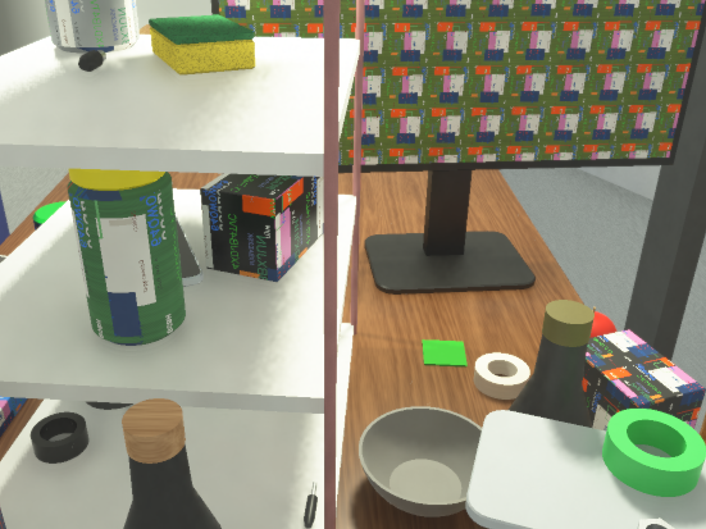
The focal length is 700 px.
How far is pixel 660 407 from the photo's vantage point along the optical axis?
61.7 centimetres

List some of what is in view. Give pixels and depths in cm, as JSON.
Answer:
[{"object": "sponge", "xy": [203, 44], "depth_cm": 53.8}]

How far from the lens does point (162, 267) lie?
48.3 centimetres

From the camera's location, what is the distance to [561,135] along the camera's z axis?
3.076 ft

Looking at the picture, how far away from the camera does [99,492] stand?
598 millimetres

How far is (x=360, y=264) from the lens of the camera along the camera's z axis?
100.6cm

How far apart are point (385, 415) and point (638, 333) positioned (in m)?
1.330

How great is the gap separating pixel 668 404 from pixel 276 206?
37.8cm

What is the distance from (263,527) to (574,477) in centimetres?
27.3

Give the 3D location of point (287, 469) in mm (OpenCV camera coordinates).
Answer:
(-58, 182, 627)

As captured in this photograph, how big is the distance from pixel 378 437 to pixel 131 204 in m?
0.321

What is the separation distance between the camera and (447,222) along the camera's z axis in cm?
99.0

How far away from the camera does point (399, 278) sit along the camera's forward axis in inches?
37.41

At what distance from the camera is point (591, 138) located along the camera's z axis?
94.5 centimetres

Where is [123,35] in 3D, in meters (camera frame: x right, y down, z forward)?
(-0.203, -0.203, 0.617)
